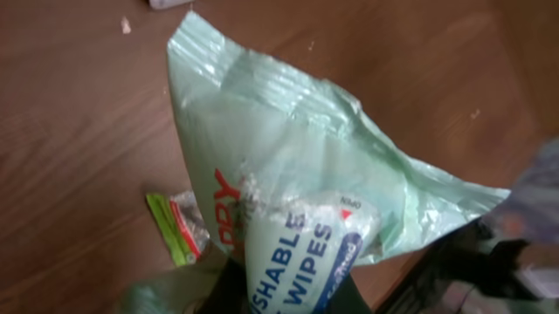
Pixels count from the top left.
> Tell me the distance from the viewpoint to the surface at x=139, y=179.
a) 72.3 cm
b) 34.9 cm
b)
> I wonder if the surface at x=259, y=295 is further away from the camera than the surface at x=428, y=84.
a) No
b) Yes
a)
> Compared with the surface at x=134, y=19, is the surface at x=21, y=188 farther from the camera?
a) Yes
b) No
b)
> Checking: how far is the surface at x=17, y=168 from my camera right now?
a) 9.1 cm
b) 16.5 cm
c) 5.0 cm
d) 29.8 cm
d)
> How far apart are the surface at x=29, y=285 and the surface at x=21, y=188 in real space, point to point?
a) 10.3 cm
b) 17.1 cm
a)
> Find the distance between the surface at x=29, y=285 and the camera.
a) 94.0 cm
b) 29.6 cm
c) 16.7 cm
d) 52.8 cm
b)
